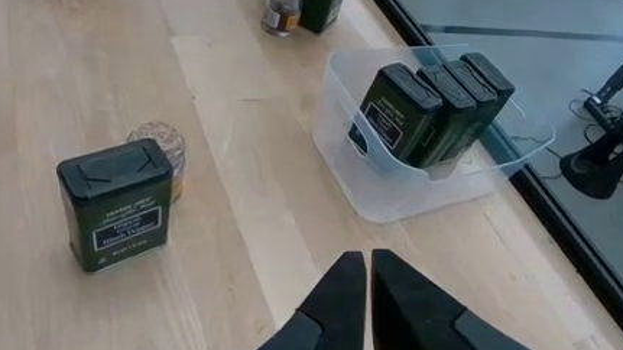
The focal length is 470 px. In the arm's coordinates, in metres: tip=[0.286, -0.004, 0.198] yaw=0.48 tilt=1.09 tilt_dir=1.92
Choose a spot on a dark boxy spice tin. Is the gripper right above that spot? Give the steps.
Dark boxy spice tin: at (113, 180)
Going straight down, the gripper lands: below the picture
Error right in the picture ≈ -0.100 m
Error up in the picture ≈ 0.115 m
Picture right, in the arm's axes = (cos(yaw), sin(yaw)) = (cos(0.48), sin(0.48)) = (0.887, 0.462)
Picture up, in the arm's axes = (-sin(yaw), cos(yaw)) = (-0.462, 0.887)
Move = error right × picture right + error up × picture up = -0.100 × (0.887, 0.462) + 0.115 × (-0.462, 0.887) = (-0.142, 0.056) m
New position = tip + move = (0.286, -0.004) + (-0.142, 0.056) = (0.144, 0.052) m
Length of the move = √((-0.142)² + 0.056²) = 0.153 m
Lined up (within 0.02 m)? 0.153 ≥ 0.02, so no
